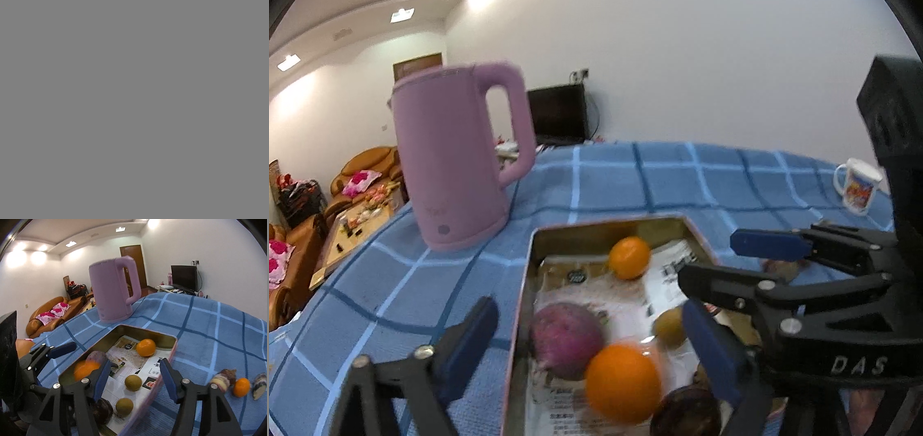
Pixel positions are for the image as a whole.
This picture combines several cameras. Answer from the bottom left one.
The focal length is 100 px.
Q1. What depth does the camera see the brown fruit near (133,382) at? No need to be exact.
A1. The range from the camera to the brown fruit near (133,382) is 15 cm.

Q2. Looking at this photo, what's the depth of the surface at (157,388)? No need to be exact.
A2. Relative to the camera, the surface at (157,388) sits at a depth of 14 cm.

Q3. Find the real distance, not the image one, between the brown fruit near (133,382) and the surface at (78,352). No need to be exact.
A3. Measured in 3D, the distance from the brown fruit near (133,382) to the surface at (78,352) is 19 cm.

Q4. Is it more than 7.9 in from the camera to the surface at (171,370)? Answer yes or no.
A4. No

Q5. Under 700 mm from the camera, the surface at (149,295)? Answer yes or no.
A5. Yes

